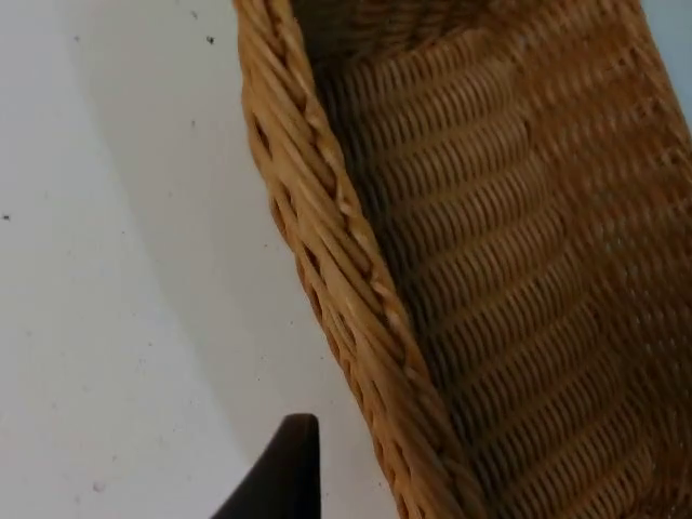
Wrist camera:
From the camera's viewpoint, the farther of the spot at column 555, row 221 and the spot at column 243, row 487 is the spot at column 555, row 221.
From the viewpoint of this photo, the spot at column 30, row 439 is 0.183 meters away.
The spot at column 388, row 208 sits 0.255 meters from the camera.
The z-distance from the camera to the spot at column 306, row 306 is 0.237 meters.
The spot at column 306, row 306 lies at a distance from the spot at column 13, row 108 of about 0.111 meters.
